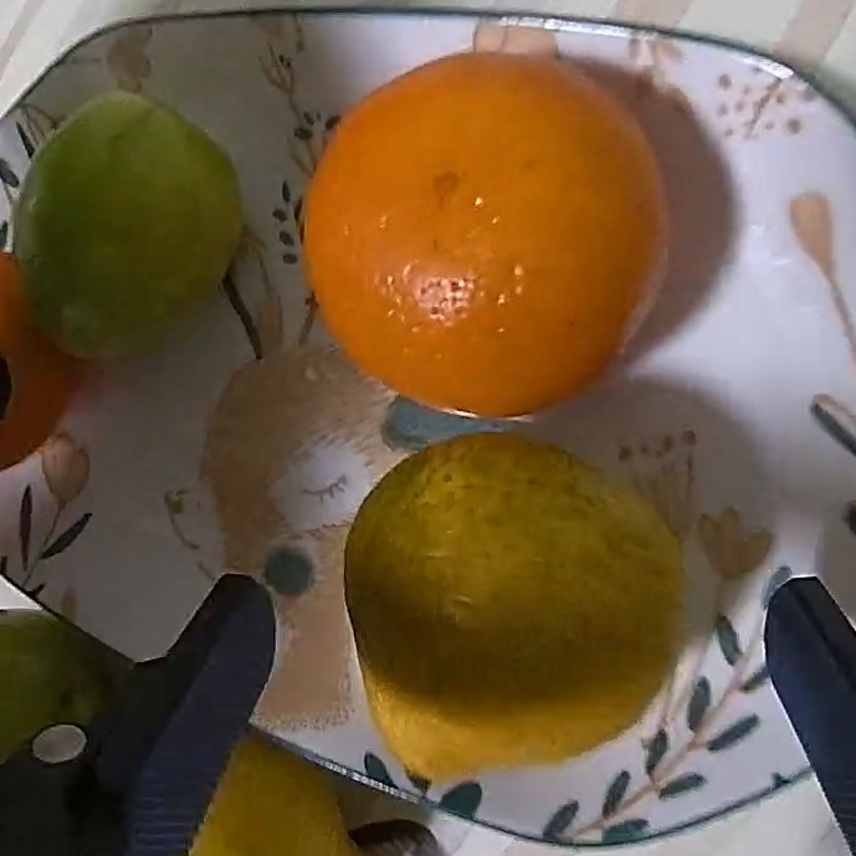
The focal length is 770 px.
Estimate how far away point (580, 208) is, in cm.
11.2
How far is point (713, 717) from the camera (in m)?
0.136
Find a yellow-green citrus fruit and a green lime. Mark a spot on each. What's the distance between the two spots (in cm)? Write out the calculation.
Yellow-green citrus fruit: pixel (508, 594), depth ≈ 10.6 cm
Green lime: pixel (124, 223), depth ≈ 14.0 cm
Offset in the image plane ≈ 10.0 cm
Depth offset = 14.0 − 10.6 = 3.4 cm
Distance = √(offset in the image plane² + depth offset²) = √(10.0² + 3.4²) = 10.6 cm
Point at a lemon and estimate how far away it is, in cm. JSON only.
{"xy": [262, 854], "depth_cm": 13.2}
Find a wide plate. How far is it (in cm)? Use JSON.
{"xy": [844, 336], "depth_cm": 13.6}
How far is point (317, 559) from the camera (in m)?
0.171
